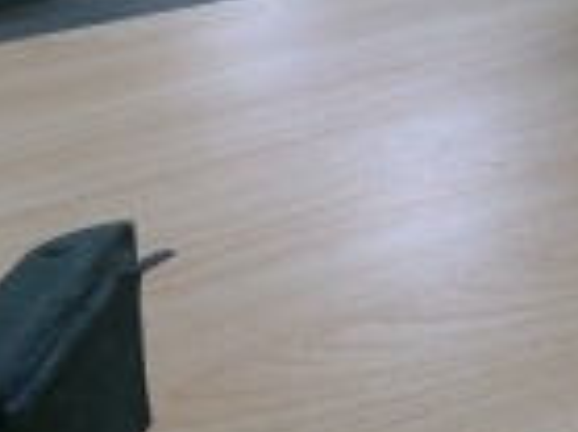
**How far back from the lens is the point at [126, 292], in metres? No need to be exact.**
roughly 0.10 metres

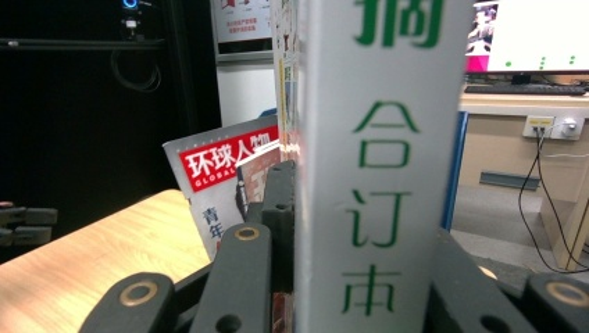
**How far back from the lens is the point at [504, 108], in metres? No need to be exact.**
roughly 1.23 metres

